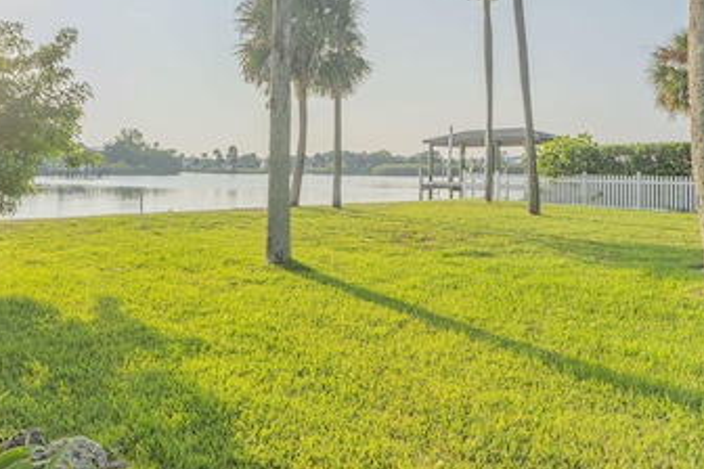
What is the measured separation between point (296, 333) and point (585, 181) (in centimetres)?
1704

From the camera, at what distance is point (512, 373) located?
373cm

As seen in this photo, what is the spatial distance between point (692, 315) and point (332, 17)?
14949 millimetres

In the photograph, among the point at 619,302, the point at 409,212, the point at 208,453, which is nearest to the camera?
the point at 208,453

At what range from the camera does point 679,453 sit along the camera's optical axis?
112 inches

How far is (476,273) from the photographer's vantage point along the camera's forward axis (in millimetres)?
6876

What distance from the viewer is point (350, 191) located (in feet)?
94.6

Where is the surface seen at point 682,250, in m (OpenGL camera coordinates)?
(4.71, -0.15, -8.69)

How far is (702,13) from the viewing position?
525 cm

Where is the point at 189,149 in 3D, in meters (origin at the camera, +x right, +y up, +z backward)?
(-15.09, 7.90, -49.76)

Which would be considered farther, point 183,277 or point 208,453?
point 183,277

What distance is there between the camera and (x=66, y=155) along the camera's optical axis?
5.43m

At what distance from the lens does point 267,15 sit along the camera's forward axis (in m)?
17.8

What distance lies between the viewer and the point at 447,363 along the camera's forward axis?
388cm

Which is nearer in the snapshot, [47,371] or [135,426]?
[135,426]

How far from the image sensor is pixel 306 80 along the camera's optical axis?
17.5 meters

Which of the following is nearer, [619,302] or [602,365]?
[602,365]

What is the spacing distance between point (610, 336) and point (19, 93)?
18.1 feet

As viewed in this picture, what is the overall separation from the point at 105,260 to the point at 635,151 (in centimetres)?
1721

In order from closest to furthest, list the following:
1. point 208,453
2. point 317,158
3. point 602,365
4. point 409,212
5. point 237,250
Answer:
1. point 208,453
2. point 602,365
3. point 237,250
4. point 409,212
5. point 317,158

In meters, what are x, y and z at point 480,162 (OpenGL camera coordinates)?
(6.30, 3.77, -28.52)

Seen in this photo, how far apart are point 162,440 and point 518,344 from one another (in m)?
2.64

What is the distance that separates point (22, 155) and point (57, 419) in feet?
10.6
